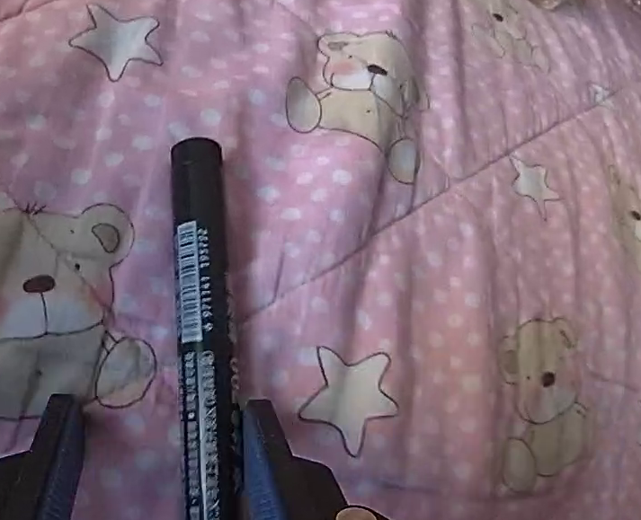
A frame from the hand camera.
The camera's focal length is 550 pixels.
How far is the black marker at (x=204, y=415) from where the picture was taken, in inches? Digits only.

4.6

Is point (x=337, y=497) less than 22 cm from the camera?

yes

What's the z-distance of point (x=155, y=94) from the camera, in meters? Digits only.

0.149

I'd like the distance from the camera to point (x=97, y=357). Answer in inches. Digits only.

4.6

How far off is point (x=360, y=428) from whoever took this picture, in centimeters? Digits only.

14.3

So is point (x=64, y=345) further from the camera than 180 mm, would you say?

no

